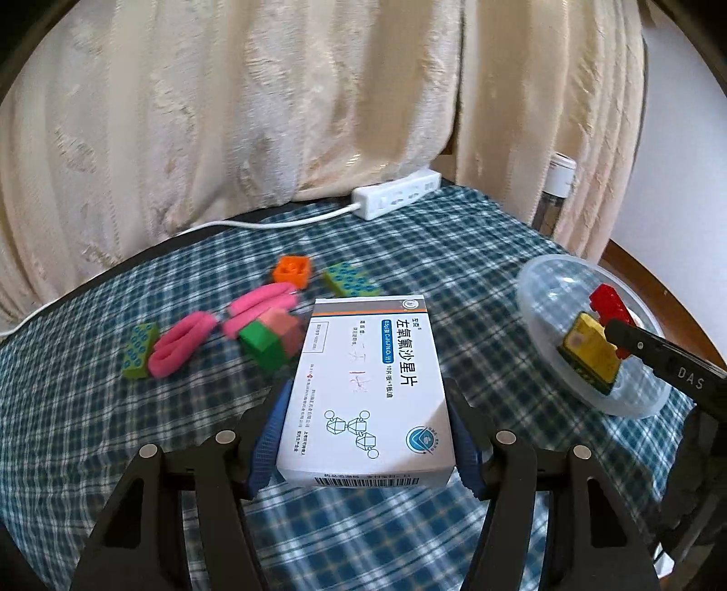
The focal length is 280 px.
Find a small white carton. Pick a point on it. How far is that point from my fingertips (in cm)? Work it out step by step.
Where the fingertips would meet: pixel (364, 381), depth ≈ 13.1 cm
Small white carton: pixel (367, 419), depth ≈ 9.7 cm
Forward = object depth - fingertip depth = 9.7 - 13.1 = -3.4 cm
Right of the fingertips ≈ 0.1 cm
Down from the fingertips ≈ 0.6 cm
Straight-line distance = √(forward² + right² + down²) = √((-3.4)² + 0.1² + 0.6²) = 3.5 cm
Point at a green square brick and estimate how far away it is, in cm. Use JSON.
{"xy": [140, 348], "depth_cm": 20.8}
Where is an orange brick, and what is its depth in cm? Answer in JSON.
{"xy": [294, 269], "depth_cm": 27.9}
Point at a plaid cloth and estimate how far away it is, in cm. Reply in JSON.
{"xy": [362, 546], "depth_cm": 12.4}
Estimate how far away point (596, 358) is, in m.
0.173
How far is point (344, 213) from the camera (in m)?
0.410
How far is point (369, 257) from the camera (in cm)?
32.8
